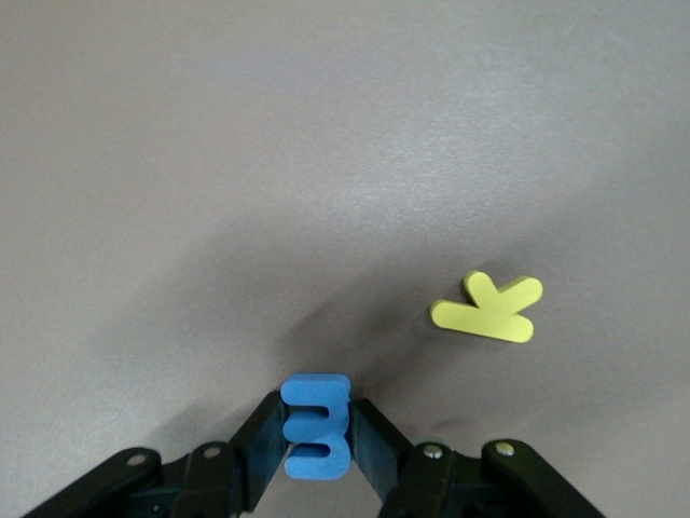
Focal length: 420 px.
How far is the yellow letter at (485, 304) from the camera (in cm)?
14.5
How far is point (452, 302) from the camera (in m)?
0.141
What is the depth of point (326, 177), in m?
0.148
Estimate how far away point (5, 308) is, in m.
0.161
